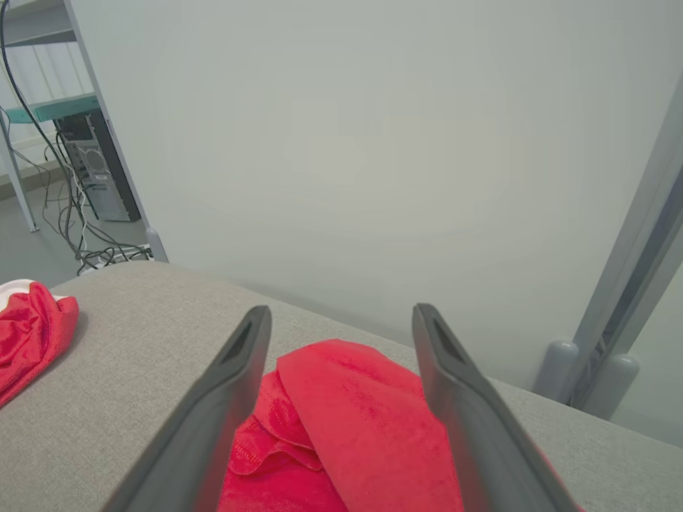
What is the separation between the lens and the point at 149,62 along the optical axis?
25.05 inches

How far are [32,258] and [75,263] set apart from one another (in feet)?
0.667

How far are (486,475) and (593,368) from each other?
0.558 metres

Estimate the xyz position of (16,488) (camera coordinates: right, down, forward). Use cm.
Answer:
(-22.3, 15.8, 21.3)

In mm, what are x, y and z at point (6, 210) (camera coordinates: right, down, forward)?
(-1554, -213, 1570)

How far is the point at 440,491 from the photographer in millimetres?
184

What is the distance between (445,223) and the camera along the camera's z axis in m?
0.506

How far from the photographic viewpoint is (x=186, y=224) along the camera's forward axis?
80.4 centimetres

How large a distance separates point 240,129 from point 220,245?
0.905ft

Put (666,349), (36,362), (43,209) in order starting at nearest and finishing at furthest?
(36,362) < (666,349) < (43,209)

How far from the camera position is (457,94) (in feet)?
1.430

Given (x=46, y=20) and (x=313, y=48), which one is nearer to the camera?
(x=313, y=48)

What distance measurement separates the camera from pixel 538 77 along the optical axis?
39.0 cm

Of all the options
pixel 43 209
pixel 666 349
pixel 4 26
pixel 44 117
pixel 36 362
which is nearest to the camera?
pixel 36 362

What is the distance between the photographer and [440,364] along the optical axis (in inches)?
3.19

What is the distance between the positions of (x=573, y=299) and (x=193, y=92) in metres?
0.681

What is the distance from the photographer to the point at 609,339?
0.461m

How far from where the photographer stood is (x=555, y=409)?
27.9 centimetres

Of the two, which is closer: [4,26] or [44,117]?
[4,26]

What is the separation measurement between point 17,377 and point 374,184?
0.469 metres

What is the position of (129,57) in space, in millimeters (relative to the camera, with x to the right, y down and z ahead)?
(-391, -365, 656)

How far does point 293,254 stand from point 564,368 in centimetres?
48.7
